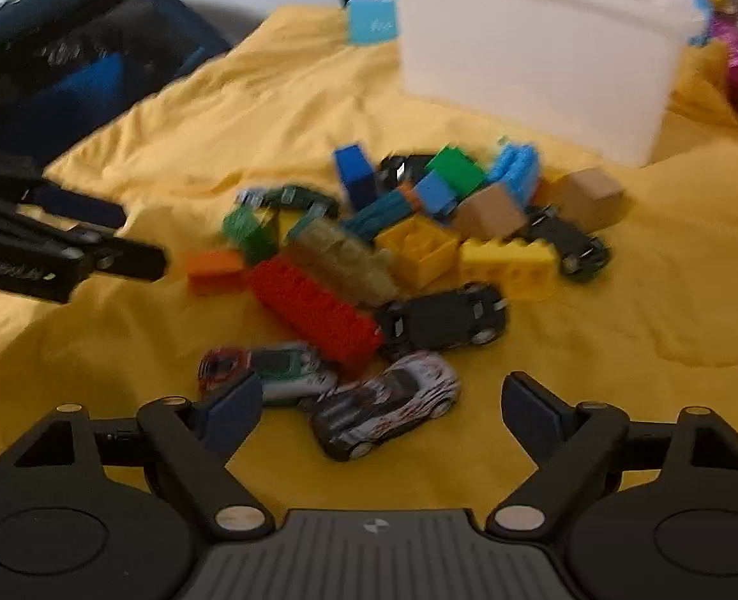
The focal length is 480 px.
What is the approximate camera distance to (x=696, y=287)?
0.229 meters

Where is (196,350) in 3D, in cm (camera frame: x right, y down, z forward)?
(-8.4, 2.5, 22.1)

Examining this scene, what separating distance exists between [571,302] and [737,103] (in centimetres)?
44.2

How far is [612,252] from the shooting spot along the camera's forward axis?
0.258 m

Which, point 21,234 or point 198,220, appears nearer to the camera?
point 21,234

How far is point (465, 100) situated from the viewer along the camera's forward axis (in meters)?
0.381

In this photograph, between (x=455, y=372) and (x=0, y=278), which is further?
(x=455, y=372)

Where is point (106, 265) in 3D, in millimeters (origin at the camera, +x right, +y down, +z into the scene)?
(-110, -13, 177)

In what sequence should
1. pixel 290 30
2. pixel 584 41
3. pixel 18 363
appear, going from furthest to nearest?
1. pixel 290 30
2. pixel 584 41
3. pixel 18 363

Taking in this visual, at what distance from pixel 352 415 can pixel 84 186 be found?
0.291 meters

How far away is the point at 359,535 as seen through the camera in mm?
56

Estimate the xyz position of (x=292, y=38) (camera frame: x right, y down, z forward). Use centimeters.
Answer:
(-9.3, -30.4, 49.2)

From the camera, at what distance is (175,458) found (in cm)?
7.2

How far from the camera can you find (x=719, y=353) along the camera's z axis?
0.643 feet

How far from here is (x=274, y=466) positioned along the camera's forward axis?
181mm

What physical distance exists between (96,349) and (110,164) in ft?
0.700

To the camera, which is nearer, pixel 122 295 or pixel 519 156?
pixel 122 295

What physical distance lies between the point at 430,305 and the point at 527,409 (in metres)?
0.112

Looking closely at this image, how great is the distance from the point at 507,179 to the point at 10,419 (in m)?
0.299

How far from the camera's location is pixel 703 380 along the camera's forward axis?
0.188m

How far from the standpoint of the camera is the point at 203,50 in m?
0.768

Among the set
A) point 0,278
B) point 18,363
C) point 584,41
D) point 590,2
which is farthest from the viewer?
point 584,41

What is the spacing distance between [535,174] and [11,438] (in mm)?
328
